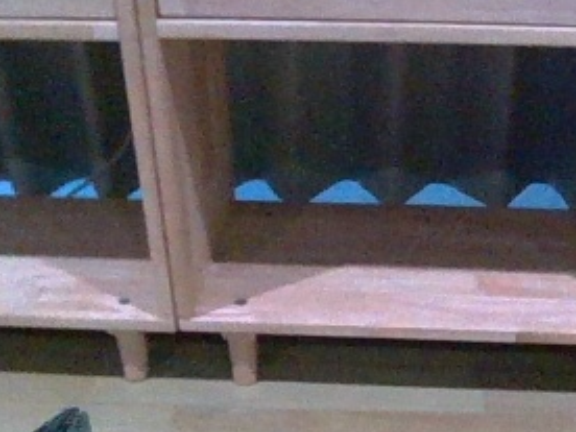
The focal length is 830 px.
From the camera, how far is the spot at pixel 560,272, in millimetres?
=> 964
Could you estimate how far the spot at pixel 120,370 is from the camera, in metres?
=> 0.974
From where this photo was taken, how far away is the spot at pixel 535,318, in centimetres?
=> 90.8
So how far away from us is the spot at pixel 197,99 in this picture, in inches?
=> 35.1
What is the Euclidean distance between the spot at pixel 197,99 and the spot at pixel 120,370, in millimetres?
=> 328
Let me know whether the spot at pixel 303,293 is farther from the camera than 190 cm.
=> nope
